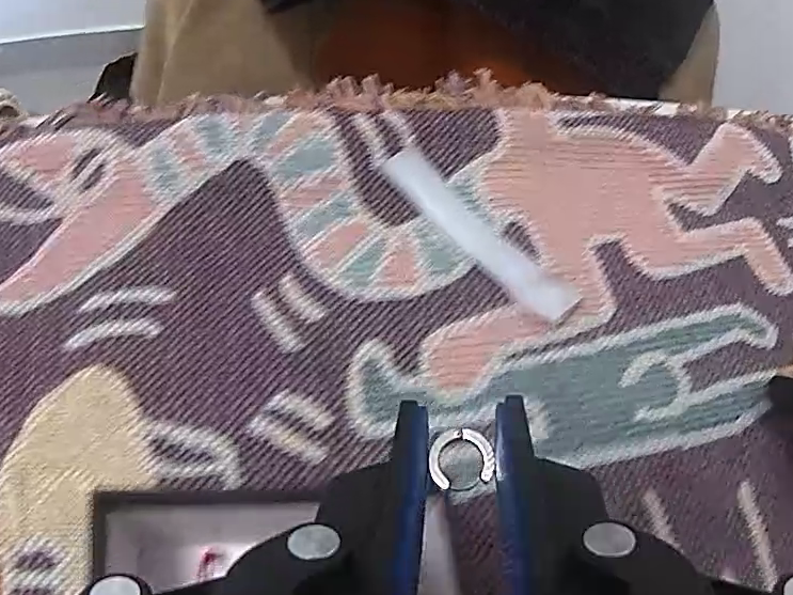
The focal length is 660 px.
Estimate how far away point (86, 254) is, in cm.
26.7
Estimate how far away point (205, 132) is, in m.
0.306
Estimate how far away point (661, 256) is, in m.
0.347
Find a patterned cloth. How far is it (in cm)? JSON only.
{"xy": [66, 309], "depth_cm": 24.9}
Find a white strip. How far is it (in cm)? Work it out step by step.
Pixel: (410, 174)
Edges: (389, 158), (566, 313)
Size in pixels = sqrt((566 - 389)^2 + (313 - 158)^2) = 235 px
True size: about 11.8 cm
Depth = focal length * true size / size in pixels = 660 * 11.8 / 235 = 33.1 cm
